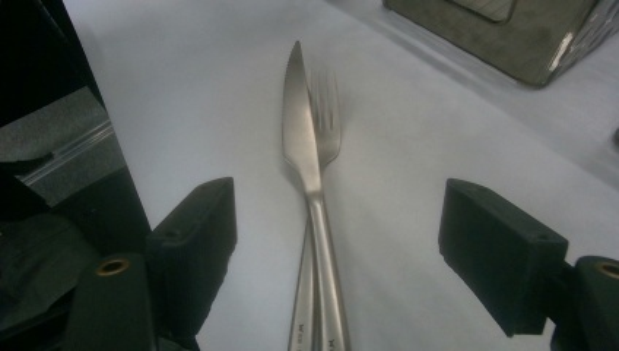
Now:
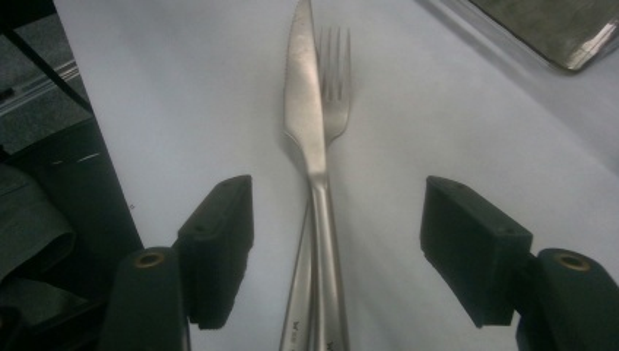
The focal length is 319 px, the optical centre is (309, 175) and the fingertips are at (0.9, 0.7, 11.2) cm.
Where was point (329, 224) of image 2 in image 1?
[327, 235]
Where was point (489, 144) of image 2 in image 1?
[469, 154]
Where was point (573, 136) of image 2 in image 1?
[545, 142]
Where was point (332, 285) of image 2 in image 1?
[331, 290]
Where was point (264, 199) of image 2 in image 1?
[270, 219]
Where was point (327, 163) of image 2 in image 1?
[322, 182]
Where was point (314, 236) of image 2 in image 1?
[314, 246]
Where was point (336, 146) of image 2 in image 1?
[331, 169]
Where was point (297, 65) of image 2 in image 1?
[292, 103]
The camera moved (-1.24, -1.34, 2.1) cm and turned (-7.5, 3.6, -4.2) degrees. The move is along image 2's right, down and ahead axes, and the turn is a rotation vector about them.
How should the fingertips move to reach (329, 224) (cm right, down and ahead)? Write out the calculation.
Same point in image 1: (327, 235)
Lens distortion: small
Without the rotation = (327, 235) rotated by (7.5, -3.6, 4.2) degrees = (304, 193)
Parallax in y = 193 - 224 = -31 px
Pixels from centre = 193 - 175 = 18 px
Depth = (focal length * move down - pixels from centre * move ahead) / parallax = (319 * (-1.34) - 18 * 2.1) / (-31) = (-427.46 - 37.8) / (-31) = -465.26 / (-31) = 15.0 cm
Right of the camera = (x - centre x) * depth / focal length = (329 - 309) * 15.0 / 319 = 0.9 cm
Down from the camera = (y - centre y) * depth / focal length = (224 - 175) * 15.0 / 319 = 2.3 cm
From the fingertips = (right, down, depth) - fingertips = (0.9, 2.3, 15.0) - (0.9, 0.7, 11.2) = (0.0, 1.6, 3.8) cm
Between the fingers? no
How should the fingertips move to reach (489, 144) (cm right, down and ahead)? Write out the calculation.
Same point in image 1: (469, 154)
Lens distortion: small
Without the rotation = (469, 154) rotated by (7.5, -3.6, 4.2) degrees = (449, 124)
Parallax in x = 449 - 489 = -40 px
Pixels from centre = 449 - 309 = 140 px
Depth = (focal length * move right - pixels from centre * move ahead) / parallax = (319 * (-1.24) - 140 * 2.1) / (-40) = (-395.56 - 294) / (-40) = -689.56 / (-40) = 17.2 cm
Right of the camera = (x - centre x) * depth / focal length = (489 - 309) * 17.2 / 319 = 9.7 cm
Down from the camera = (y - centre y) * depth / focal length = (144 - 175) * 17.2 / 319 = -1.7 cm
From the fingertips = (right, down, depth) - fingertips = (9.7, -1.7, 17.2) - (0.9, 0.7, 11.2) = (8.8, -2.4, 6.0) cm
Between the fingers? no
